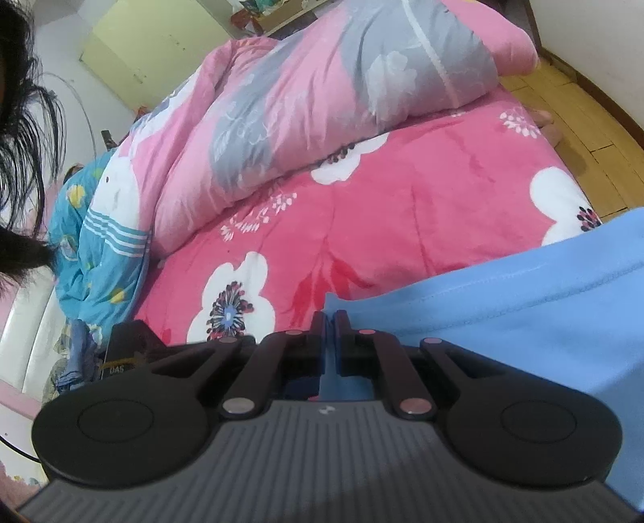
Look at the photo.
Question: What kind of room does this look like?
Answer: A bedroom

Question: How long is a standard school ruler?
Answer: A standard school ruler is about 30 centimetres long.

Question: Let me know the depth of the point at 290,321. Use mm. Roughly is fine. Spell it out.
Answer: Three hundred ninety-four millimetres.

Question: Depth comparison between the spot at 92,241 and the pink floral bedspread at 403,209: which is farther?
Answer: The spot at 92,241.

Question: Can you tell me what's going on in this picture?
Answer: A black gripper is holding a plain blue cloth over a bed with a pink flowered cover and a folded quilt, with someone's dark hair visible at the left edge.

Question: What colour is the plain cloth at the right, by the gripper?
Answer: The plain cloth is light blue.

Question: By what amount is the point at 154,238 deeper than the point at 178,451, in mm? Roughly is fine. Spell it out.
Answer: Six hundred sixty-four millimetres.

